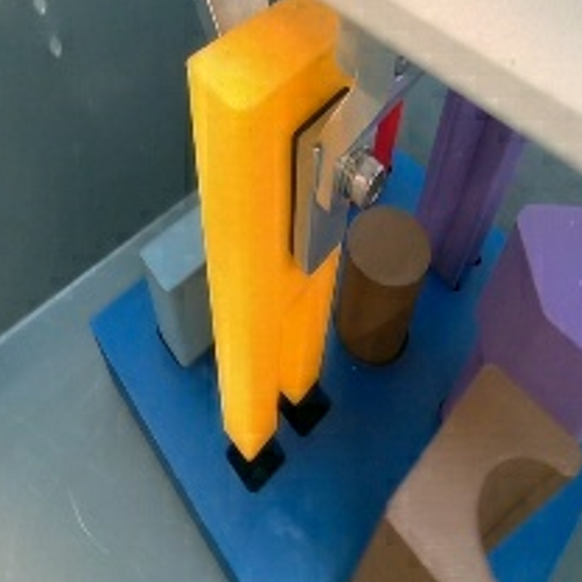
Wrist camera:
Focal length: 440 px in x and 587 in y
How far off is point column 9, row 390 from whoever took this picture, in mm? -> 277 millimeters.
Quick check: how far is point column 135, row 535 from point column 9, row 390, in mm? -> 119 millimeters.
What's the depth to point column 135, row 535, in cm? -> 24.0 centimeters.
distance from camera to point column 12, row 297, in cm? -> 29.3 centimeters.
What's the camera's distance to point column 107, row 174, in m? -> 0.317 meters.
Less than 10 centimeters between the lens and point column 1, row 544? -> Nope.
